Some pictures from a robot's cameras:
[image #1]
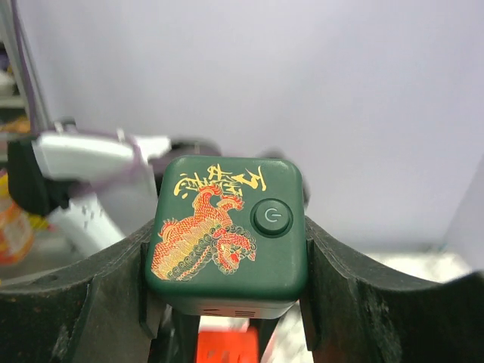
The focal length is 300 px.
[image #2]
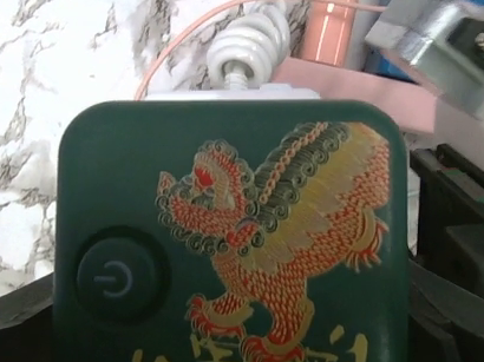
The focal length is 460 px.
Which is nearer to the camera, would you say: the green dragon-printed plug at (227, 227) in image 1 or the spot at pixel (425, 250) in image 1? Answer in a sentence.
The green dragon-printed plug at (227, 227) in image 1 is closest.
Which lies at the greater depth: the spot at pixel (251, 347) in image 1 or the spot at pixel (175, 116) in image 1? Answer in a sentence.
That's the spot at pixel (175, 116) in image 1.
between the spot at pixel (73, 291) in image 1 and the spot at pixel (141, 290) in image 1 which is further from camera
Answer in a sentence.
The farther one is the spot at pixel (141, 290) in image 1.
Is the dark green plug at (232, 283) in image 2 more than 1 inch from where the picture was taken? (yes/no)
Yes
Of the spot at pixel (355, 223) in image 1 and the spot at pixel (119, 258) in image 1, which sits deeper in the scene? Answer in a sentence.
The spot at pixel (355, 223) in image 1 is the more distant one.
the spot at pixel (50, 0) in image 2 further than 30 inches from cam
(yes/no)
No
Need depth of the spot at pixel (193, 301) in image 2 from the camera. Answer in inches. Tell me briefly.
About 3 inches.
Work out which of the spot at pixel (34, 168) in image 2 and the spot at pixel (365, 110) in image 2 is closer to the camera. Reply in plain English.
The spot at pixel (365, 110) in image 2, by the look of it.
